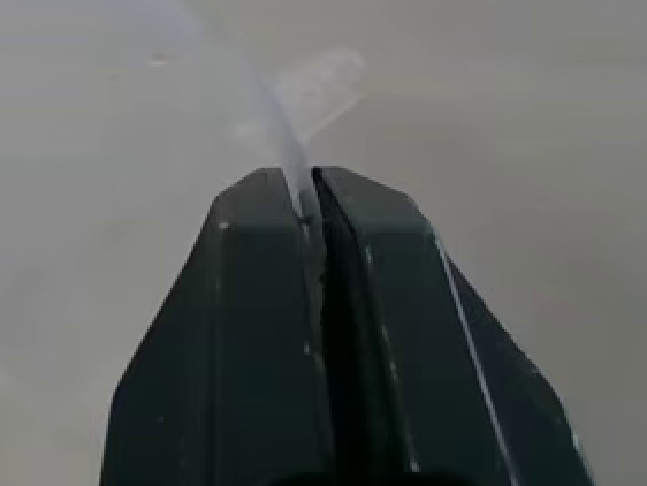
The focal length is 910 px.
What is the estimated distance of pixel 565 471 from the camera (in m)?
0.064

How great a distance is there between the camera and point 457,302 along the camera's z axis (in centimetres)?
7.2

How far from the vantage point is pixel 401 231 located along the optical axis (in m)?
0.077

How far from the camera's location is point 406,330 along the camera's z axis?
0.222ft

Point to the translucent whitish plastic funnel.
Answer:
(86, 155)
